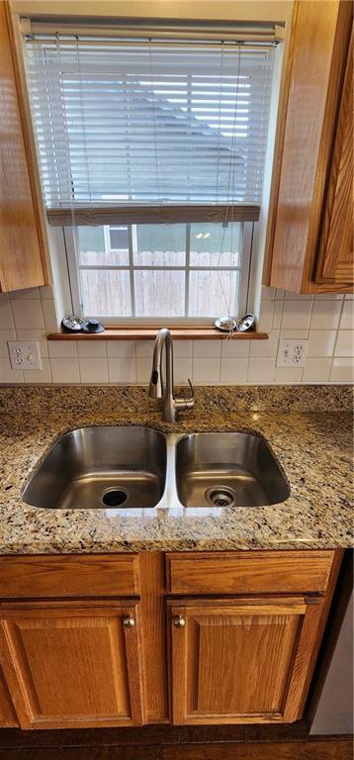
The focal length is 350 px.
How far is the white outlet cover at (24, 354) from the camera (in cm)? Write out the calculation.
Edge pixels: (9, 355), (40, 355)
Real size ≈ 11.3 cm
Size in the image = 40 - 9 = 31 px
Depth = focal length · real size / size in the image = 350 · 11.3 / 31 = 127.6 cm
